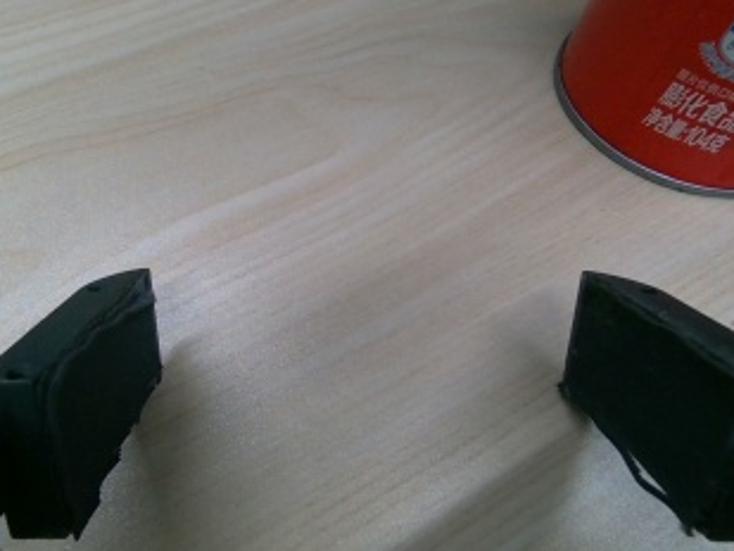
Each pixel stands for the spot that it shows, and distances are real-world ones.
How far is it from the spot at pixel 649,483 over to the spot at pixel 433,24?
Approximately 0.131 m

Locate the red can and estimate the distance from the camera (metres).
704,86, 0.109 m

